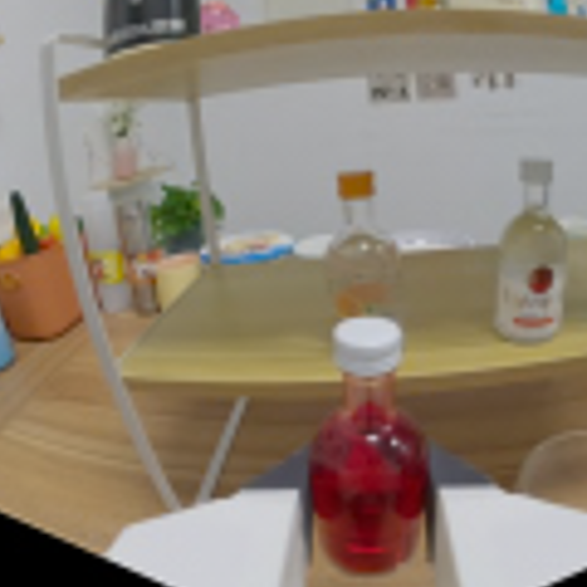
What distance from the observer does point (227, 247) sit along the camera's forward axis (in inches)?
25.88

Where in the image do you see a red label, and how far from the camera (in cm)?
[530, 261], 18.9 cm

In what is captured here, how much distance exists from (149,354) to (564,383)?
40.5 centimetres

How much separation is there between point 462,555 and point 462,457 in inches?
12.25

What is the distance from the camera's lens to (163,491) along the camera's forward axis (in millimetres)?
276

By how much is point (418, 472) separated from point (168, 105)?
2.06m

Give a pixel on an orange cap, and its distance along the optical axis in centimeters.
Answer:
(354, 183), 19.7 centimeters

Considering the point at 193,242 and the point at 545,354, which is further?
the point at 193,242

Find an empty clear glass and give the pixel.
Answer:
[584,476]

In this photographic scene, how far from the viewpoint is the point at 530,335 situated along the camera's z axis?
0.668ft

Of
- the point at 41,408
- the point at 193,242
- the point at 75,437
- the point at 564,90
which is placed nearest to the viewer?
the point at 75,437

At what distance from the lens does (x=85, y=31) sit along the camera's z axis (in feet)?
3.73

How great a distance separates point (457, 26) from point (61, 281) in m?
0.70

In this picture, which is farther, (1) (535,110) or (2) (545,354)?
(1) (535,110)

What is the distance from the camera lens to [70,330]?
69.4cm

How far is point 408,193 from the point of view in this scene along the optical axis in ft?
6.34

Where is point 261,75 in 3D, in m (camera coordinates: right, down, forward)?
(-0.025, -0.142, 0.256)

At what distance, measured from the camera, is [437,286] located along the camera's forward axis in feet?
0.98

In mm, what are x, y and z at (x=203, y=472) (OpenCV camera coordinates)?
(-88, 167, 370)

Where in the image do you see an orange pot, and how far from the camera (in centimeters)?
(36,291), 61.4 centimeters

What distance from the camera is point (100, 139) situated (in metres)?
1.24
